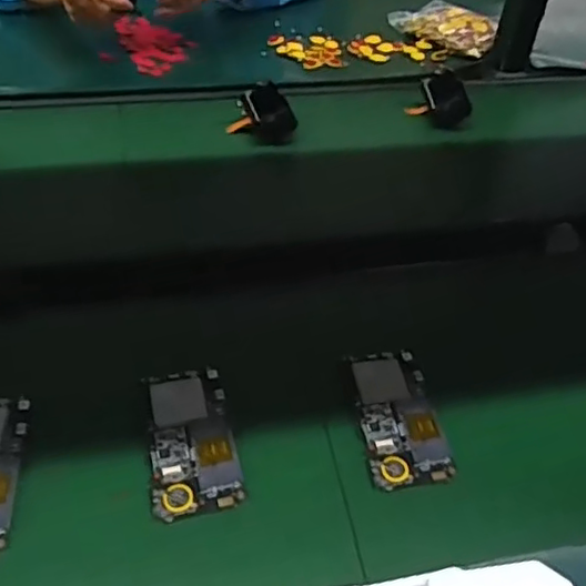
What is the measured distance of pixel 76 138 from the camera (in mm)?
806

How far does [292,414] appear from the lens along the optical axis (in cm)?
55.5

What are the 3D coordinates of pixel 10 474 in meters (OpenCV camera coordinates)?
(-0.202, 0.130, 0.495)

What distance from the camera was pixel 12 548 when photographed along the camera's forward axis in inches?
18.32

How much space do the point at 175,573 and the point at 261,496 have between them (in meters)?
0.080

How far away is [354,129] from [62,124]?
358 millimetres

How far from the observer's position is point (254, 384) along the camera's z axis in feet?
1.907

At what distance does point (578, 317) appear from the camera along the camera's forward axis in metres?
0.634

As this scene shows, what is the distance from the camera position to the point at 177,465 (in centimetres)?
50.8

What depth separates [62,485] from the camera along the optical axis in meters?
0.500

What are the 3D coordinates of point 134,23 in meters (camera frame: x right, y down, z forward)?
(-0.239, -0.406, 1.028)

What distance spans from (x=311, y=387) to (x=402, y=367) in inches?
3.21

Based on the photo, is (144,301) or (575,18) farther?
(575,18)

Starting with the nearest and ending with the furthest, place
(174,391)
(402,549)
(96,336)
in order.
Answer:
(402,549) < (174,391) < (96,336)

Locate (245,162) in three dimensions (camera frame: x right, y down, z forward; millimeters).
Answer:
(-57, -157, 822)

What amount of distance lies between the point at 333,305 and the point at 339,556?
0.235 metres

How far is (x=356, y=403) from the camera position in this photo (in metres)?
0.559

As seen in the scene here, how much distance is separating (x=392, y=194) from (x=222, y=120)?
242mm

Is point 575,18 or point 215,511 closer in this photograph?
point 215,511

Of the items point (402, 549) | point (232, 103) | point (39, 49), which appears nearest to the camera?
point (402, 549)

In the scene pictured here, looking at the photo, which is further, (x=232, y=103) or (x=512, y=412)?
(x=232, y=103)

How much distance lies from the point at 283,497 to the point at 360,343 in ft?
0.511

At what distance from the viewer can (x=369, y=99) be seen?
880 millimetres
